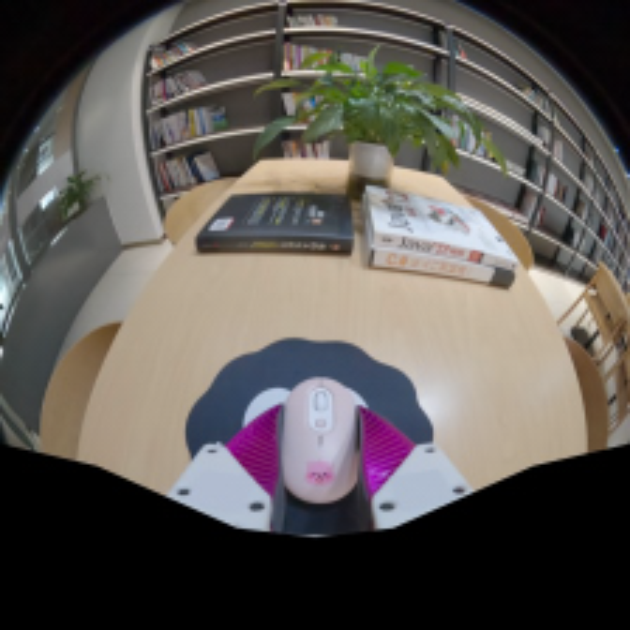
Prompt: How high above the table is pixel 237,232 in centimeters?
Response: Its height is 3.0 cm.

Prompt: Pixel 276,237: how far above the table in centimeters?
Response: Its height is 2.7 cm.

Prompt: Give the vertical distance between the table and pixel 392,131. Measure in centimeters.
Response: Its height is 18.3 cm.

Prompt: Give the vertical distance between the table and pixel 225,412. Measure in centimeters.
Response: It's 0.0 cm up.

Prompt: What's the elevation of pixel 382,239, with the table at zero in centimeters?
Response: Its height is 4.4 cm.

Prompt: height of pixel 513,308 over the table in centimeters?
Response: Its height is 0.0 cm.

